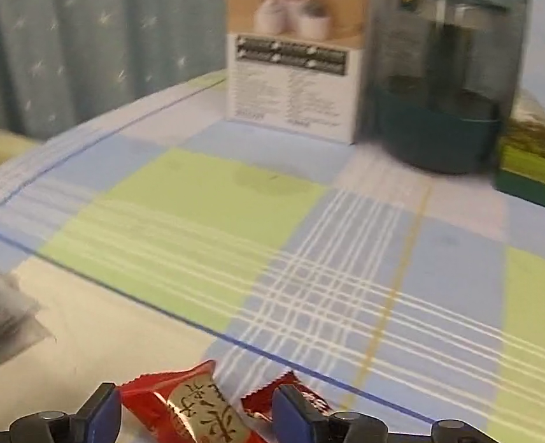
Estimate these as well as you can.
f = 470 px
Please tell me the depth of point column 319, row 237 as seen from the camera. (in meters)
I'd say 0.316 meters.
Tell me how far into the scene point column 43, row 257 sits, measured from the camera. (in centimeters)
Close to 28.5 centimeters.
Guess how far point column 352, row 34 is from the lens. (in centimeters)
That's 39.7 centimeters.
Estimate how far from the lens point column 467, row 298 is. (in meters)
Roughly 0.272 meters from the viewpoint.
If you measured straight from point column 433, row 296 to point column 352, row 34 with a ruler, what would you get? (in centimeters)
24.3 centimeters
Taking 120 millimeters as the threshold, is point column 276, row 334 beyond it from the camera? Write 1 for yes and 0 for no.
1
